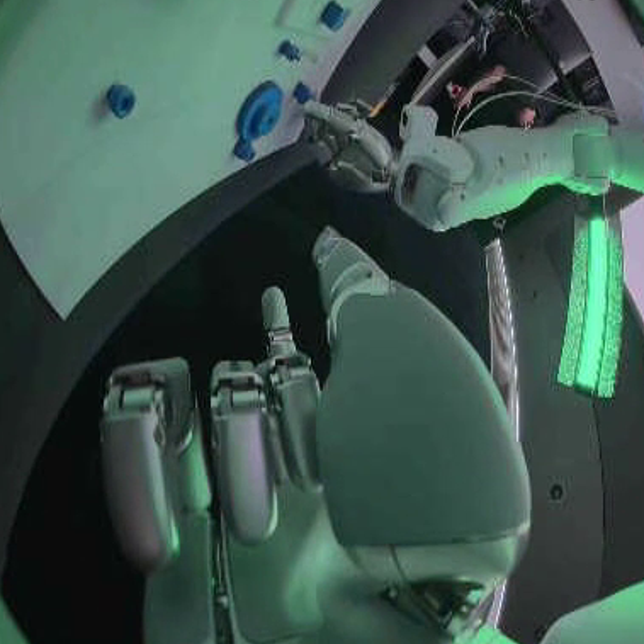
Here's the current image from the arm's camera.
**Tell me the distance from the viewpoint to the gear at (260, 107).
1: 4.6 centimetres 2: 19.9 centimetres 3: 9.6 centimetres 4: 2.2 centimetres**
2

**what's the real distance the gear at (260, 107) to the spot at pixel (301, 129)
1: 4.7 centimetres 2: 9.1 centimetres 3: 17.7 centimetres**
3

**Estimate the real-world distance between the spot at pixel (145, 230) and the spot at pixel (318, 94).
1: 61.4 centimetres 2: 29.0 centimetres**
2

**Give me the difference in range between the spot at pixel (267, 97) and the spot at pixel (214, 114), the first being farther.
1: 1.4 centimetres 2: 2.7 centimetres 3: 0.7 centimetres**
2

